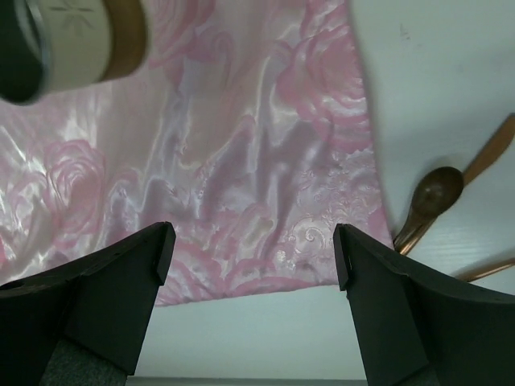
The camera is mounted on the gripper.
- the cup at (76, 40) offset left or right of the fingertips (cm): left by 9.1
- approach-axis distance from the gripper tips to the cup at (76, 40) (cm): 7.9
- the spoon at (430, 197) horizontal side vs hand: right
- remaining fingertip advance to the spoon at (430, 197) (cm): 8.7
- end effector to the cloth at (241, 145) axial (cm): 14.1
- lateral correction for the cloth at (241, 145): left
